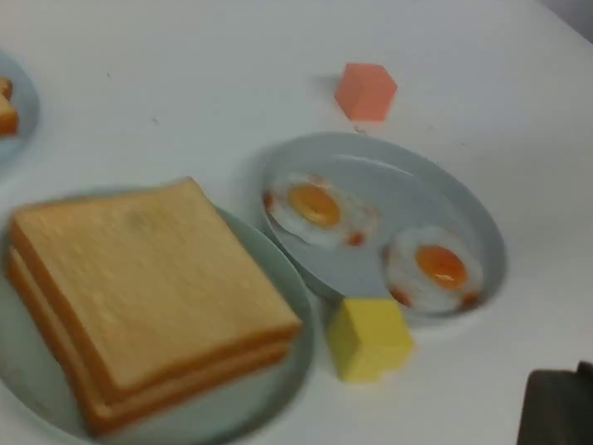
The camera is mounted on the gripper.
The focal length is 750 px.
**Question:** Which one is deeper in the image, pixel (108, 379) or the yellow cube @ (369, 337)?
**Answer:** yellow cube @ (369, 337)

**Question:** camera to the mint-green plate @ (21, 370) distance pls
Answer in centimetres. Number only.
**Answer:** 36.4

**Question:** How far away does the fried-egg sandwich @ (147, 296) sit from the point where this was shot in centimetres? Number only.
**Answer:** 37.3

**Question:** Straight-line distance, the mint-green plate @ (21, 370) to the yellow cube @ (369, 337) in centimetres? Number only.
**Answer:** 18.4

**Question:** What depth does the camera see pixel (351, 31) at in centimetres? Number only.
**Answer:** 78.9

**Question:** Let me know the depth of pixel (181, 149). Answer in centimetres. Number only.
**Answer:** 54.4

